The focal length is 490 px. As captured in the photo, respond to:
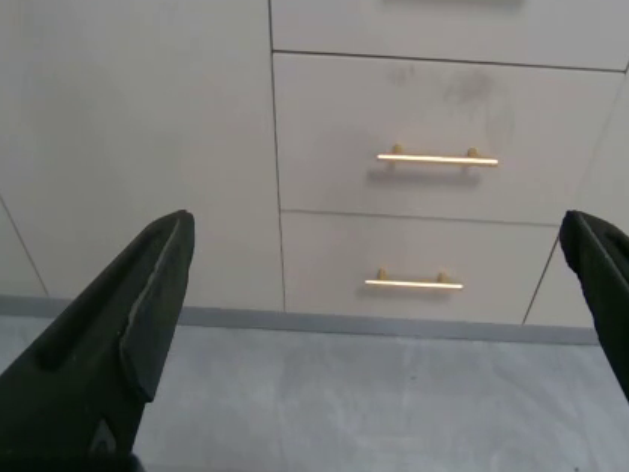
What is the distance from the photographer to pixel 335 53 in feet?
1.770

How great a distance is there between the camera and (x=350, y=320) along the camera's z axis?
0.847 m

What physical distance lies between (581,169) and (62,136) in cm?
66.1

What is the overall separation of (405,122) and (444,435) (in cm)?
44.7

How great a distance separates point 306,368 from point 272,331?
9.4 cm

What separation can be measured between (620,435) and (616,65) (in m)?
0.512

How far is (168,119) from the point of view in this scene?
0.610 metres

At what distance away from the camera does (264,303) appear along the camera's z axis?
841mm

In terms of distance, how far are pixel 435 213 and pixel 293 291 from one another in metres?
0.271

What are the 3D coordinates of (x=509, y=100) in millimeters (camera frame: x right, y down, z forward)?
(226, -158, 560)

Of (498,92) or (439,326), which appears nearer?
(498,92)

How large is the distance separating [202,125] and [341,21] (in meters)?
0.211

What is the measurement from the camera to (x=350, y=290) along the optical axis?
80.0cm

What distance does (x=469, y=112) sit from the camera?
57.4 cm

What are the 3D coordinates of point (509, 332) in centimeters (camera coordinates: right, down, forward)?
(33.6, 16.6, 83.3)

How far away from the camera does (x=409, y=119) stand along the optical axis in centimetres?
58.6

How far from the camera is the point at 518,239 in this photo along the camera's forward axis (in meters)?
0.703

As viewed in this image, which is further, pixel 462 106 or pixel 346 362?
pixel 346 362

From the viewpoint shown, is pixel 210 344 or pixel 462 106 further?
pixel 210 344

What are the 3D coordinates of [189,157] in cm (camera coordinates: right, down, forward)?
(-16.0, -10.1, 64.6)

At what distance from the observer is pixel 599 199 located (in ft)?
2.116
